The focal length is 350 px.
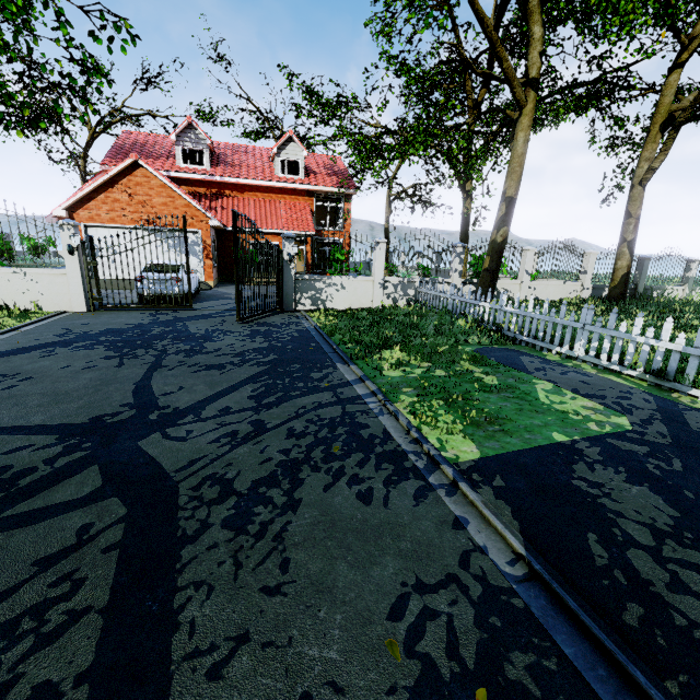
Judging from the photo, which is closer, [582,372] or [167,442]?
[167,442]

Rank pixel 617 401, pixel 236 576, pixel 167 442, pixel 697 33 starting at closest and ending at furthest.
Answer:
1. pixel 236 576
2. pixel 167 442
3. pixel 617 401
4. pixel 697 33

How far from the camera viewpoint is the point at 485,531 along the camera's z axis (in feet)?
8.86

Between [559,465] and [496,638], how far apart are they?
6.74ft

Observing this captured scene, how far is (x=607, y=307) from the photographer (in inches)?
506

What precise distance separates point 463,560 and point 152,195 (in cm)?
1964

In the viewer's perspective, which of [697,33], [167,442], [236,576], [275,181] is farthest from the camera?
[275,181]

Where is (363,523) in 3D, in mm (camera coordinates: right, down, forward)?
(105, 1333, 2691)

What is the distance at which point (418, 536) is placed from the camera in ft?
8.52

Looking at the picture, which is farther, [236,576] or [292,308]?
[292,308]

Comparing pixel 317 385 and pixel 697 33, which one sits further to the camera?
pixel 697 33

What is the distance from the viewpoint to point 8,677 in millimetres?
1642

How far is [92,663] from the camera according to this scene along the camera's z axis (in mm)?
1714

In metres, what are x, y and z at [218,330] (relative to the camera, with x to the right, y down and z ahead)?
(-3.32, -0.48, 8.81)

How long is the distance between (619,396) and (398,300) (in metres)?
8.97

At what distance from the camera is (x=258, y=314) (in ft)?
35.0

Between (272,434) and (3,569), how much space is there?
2.22 meters

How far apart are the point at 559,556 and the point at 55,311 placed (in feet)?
43.5

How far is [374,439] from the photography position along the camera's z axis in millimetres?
3965

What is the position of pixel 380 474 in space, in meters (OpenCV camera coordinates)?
(0.29, 1.18, 3.32)

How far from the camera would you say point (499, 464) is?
11.5 ft

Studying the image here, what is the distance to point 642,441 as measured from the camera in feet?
12.8

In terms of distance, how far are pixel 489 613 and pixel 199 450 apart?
2.85m
